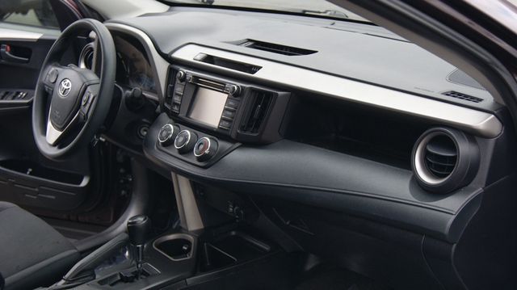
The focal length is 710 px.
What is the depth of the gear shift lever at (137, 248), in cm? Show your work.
Opposite edges: (143, 214), (136, 276)
Physical size ≈ 14.1 cm
Apparent size = √((143 − 136)² + (276 − 214)²) = 62 px
Distance = focal length × physical size / apparent size = 710 × 14.1 / 62 = 161.5 cm
